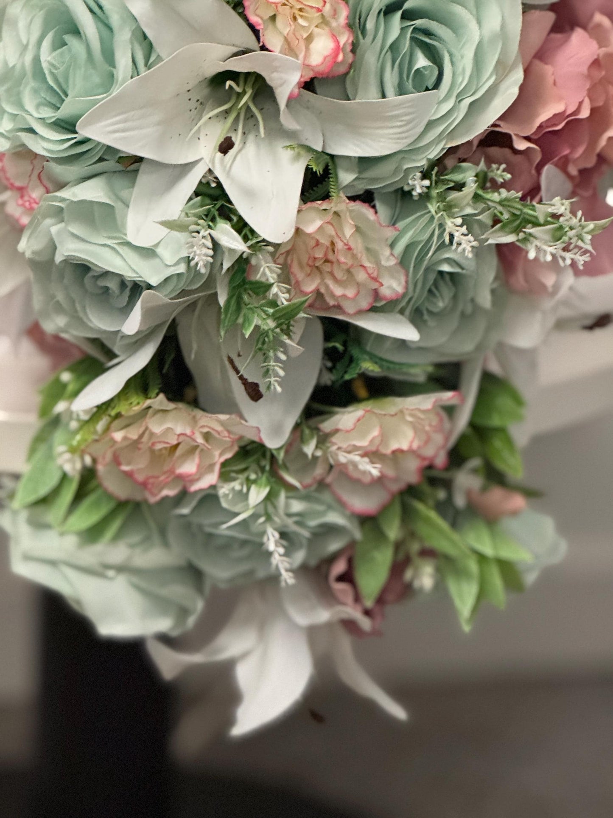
Determine the length of the cream carnation with pink edge at <375, 449>.
=> 79 mm
Tell me the width of the green leaf at <372, 562> in the real world.
=> 19 mm
How long would the mint green rose bloom at <247, 537> be if I held it up to a ruler?
=> 86 mm
What's the grasp width for the lily petal at <160, 108>?
=> 38 mm
Compute the norm of the vector from the green leaf at <372, 562> to the lily petal at <160, 108>.
=> 240 mm
What distance is the green leaf at <372, 562> from the camera at?
=> 581 mm
How far is the cream carnation with pink edge at <375, 449> located from the white lily flower at <280, 649>?
=> 130 mm
